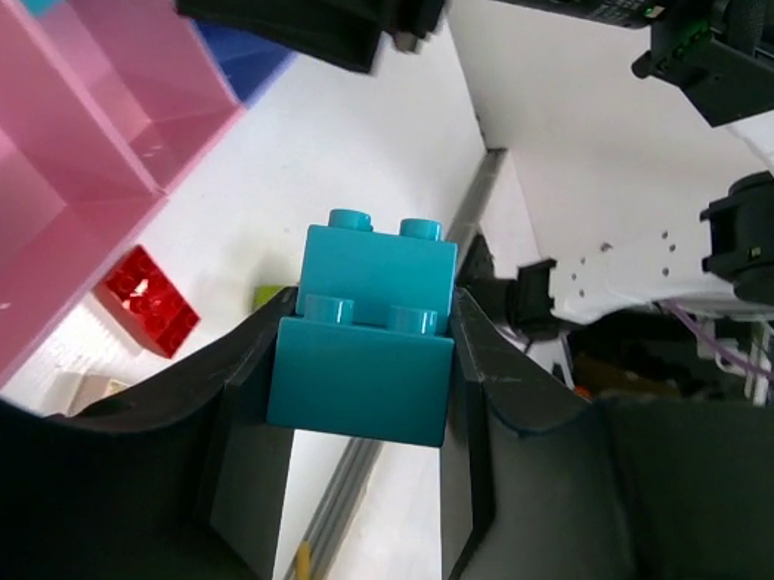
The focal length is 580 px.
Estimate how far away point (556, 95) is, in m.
0.82
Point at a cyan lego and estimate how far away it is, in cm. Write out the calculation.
Position in the image: (372, 382)
Endpoints: (354, 434), (368, 327)
Size in the image = √((368 - 354)² + (434 - 327)²) = 108 px
Actual size ≈ 1.9 cm
Depth = focal length × actual size / size in the image = 580 × 1.9 / 108 = 10.2 cm
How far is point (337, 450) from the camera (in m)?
0.51
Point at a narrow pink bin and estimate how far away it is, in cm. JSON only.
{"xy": [61, 121], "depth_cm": 25.5}
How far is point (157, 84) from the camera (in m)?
0.33
